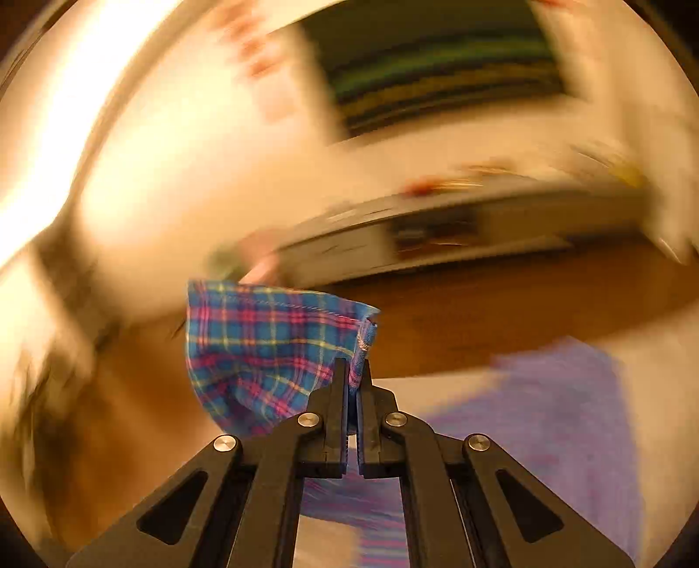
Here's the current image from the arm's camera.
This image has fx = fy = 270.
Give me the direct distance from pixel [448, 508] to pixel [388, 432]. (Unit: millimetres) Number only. 34
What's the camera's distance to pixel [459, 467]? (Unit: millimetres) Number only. 63
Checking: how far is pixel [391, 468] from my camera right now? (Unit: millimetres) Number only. 67
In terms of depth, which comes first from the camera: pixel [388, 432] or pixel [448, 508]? pixel [448, 508]
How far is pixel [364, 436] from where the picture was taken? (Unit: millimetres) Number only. 76
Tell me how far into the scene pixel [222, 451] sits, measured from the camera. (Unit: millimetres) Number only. 63
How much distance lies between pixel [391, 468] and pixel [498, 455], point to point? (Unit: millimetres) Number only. 32
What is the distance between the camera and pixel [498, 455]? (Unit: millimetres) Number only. 59
